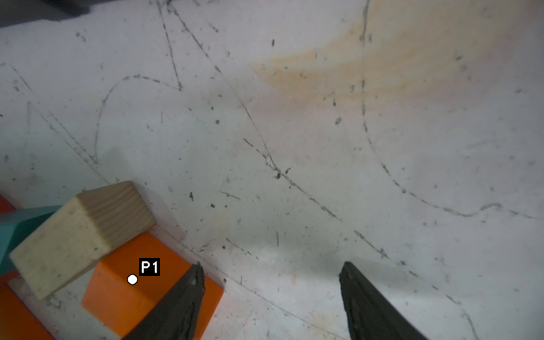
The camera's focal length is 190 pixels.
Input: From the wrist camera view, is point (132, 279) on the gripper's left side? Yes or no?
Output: Yes
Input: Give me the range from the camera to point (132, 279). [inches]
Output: 3.6 in
